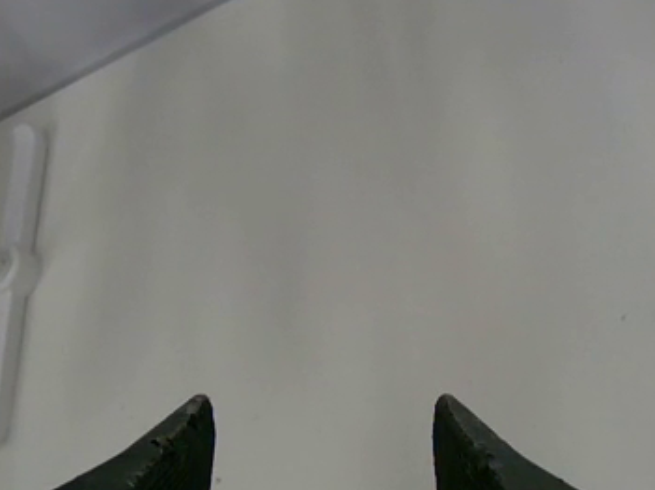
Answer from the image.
camera-nearest of point (x=566, y=192) and point (x=56, y=379):
point (x=566, y=192)
estimated depth of point (x=122, y=440):
610 mm
Euclidean point (x=258, y=405)–point (x=221, y=68):
365 mm
farther of point (x=86, y=17) and point (x=258, y=405):
point (x=86, y=17)
point (x=221, y=68) depth (from camera):
756 mm
estimated 3D distance, point (x=86, y=17) to point (x=566, y=192):
582 mm
